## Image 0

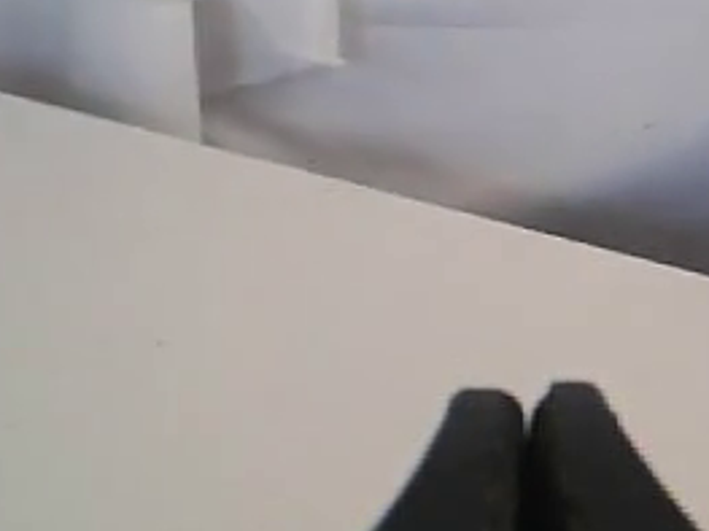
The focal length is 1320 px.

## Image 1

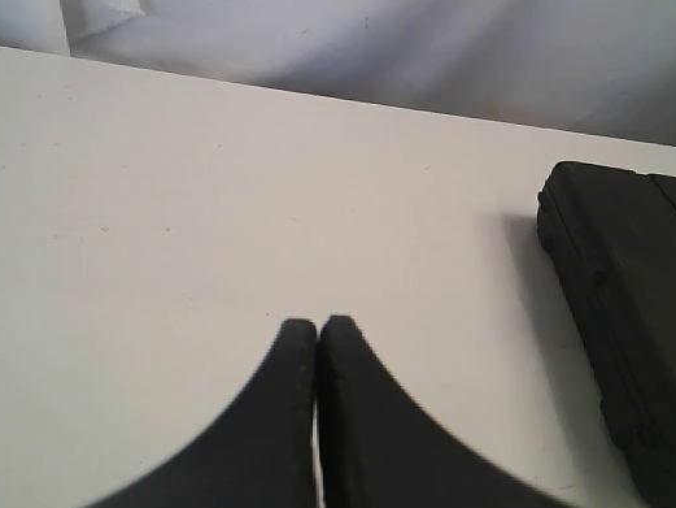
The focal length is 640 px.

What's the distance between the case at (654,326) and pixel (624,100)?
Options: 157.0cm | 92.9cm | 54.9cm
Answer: 54.9cm
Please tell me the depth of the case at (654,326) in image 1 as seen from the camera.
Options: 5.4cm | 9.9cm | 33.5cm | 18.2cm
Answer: 33.5cm
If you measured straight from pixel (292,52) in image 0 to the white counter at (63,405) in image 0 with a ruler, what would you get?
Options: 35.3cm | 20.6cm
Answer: 35.3cm
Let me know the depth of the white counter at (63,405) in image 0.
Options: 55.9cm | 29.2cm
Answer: 55.9cm
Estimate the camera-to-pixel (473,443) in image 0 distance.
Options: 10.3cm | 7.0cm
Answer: 10.3cm
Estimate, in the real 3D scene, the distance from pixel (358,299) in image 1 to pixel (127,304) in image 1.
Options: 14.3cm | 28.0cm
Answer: 14.3cm
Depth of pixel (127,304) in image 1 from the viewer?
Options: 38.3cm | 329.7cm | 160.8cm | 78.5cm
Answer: 38.3cm
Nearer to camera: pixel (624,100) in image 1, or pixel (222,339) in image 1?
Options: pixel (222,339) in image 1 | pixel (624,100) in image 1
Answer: pixel (222,339) in image 1
